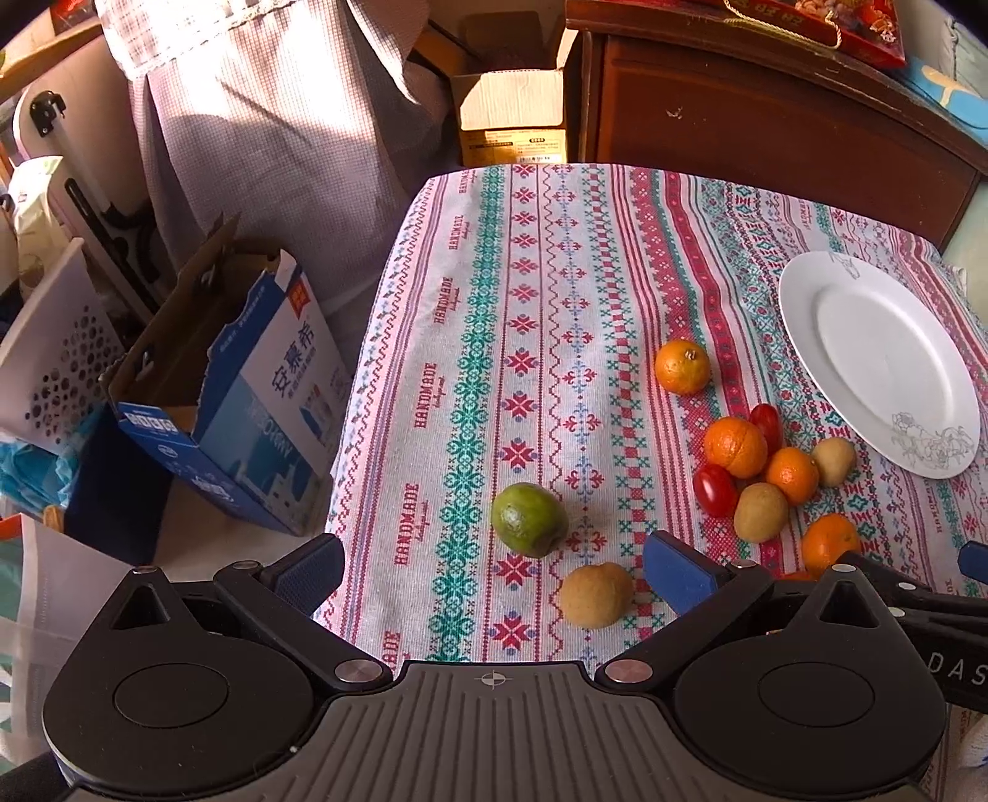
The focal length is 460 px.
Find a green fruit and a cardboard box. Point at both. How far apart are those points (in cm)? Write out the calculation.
Green fruit: at (526, 513), depth ≈ 18.0 cm
Cardboard box: at (509, 112), depth ≈ 43.0 cm
Gap across the image ≈ 38.6 cm
Depth gap = 43.0 - 18.0 = 25.0 cm
Total distance = √(gap across the image² + depth gap²) = √(38.6² + 25.0²) = 46.0 cm
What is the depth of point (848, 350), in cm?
24.8
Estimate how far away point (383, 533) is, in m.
0.202
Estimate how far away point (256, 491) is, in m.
0.440
